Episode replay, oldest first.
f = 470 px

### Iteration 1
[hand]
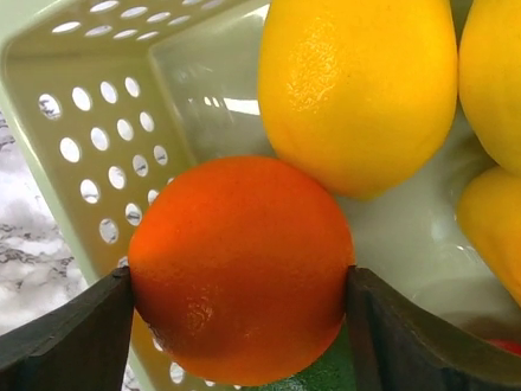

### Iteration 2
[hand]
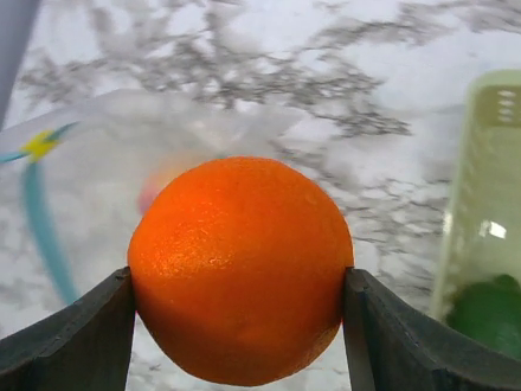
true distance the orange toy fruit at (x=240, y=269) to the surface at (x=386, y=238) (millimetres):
301
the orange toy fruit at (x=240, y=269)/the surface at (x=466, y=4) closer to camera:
orange toy fruit at (x=240, y=269)
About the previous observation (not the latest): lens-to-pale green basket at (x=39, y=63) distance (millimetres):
148
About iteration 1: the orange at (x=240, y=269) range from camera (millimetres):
124
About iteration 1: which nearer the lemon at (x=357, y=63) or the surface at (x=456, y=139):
lemon at (x=357, y=63)
